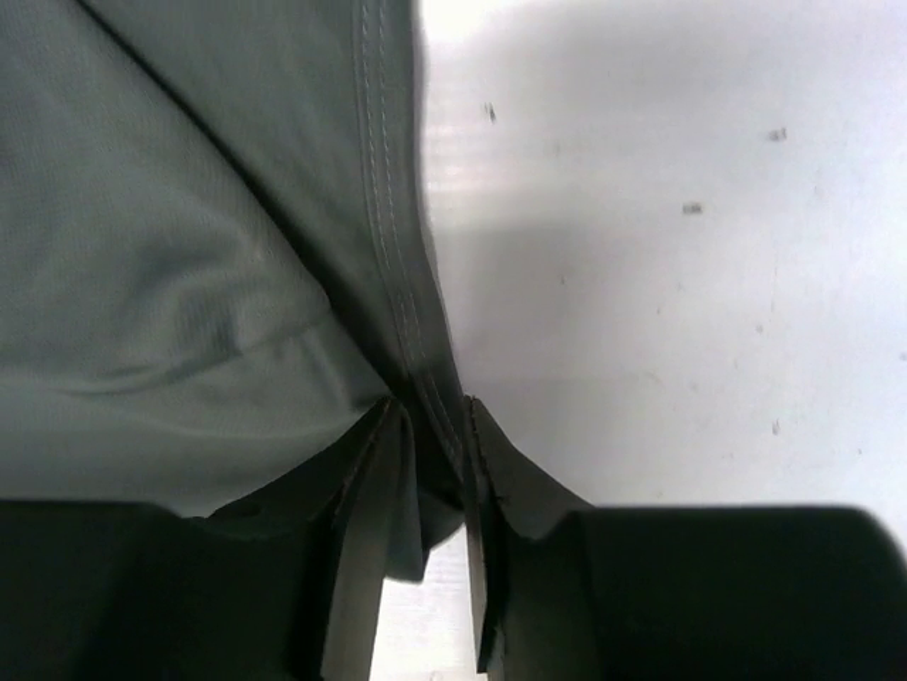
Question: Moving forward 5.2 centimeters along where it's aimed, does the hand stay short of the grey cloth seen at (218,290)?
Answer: nope

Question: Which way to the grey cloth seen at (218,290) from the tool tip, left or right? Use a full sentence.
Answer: Compared with the jaws, the grey cloth seen at (218,290) is off to the left.

